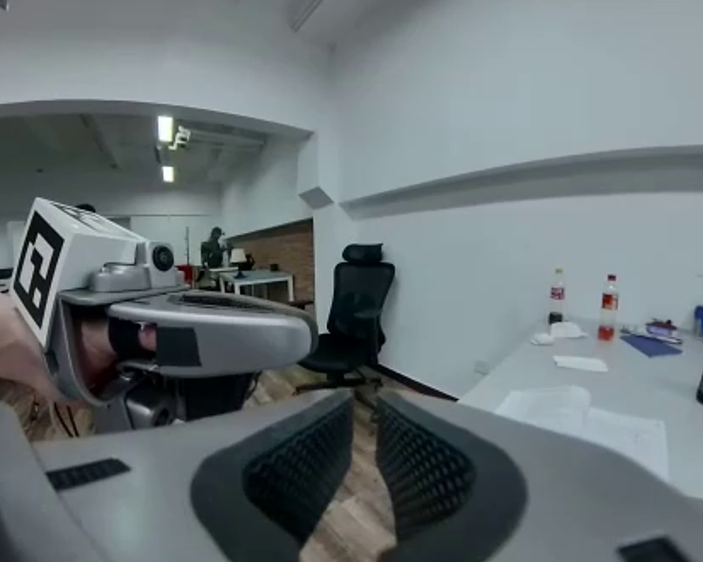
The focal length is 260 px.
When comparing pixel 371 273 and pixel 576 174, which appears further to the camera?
pixel 371 273

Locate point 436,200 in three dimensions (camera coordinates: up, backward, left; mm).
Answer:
(538, -1627, -568)

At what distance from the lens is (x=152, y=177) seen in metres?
4.720

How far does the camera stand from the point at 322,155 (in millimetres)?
2125

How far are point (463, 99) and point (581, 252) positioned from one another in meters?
1.044

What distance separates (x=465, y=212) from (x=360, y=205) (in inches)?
39.44

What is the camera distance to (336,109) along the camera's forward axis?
2.127 metres

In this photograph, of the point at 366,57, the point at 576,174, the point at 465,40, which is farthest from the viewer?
the point at 366,57

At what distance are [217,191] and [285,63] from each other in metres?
4.574

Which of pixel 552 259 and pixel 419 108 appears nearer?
pixel 552 259

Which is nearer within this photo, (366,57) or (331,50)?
(366,57)

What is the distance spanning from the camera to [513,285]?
1.292 meters

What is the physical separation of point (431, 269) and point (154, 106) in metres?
2.300

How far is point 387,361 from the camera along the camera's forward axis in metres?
2.163

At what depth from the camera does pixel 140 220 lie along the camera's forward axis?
469.3cm

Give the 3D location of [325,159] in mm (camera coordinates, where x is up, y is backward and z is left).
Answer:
(1077, -2146, 230)

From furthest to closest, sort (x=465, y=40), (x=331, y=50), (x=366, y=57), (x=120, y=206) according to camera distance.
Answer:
1. (x=120, y=206)
2. (x=331, y=50)
3. (x=366, y=57)
4. (x=465, y=40)

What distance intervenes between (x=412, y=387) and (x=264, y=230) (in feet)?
11.018

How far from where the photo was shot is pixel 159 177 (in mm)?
4813

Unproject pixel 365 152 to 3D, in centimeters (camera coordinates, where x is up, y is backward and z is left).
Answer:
(101.5, -190.1, -10.5)

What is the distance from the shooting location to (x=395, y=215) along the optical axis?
1.930 metres

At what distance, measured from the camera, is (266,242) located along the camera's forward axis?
4189mm

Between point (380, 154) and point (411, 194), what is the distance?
0.383 m
